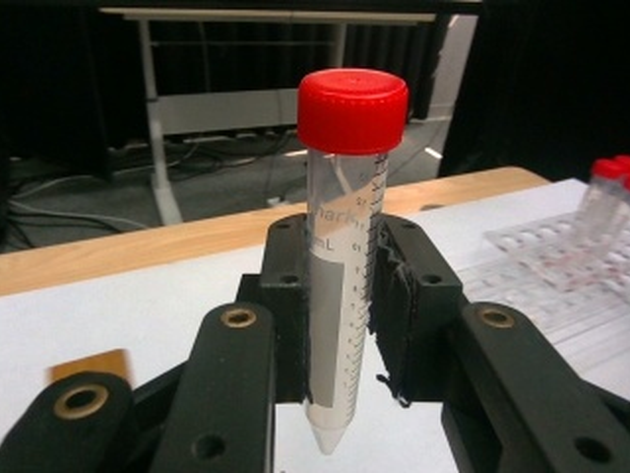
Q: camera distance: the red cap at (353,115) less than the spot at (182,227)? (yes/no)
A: yes
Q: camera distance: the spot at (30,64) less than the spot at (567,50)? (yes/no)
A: no
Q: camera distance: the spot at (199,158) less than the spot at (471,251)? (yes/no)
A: no
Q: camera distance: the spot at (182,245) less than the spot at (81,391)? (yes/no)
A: no
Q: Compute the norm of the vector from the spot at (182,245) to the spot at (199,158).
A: 168.8 cm
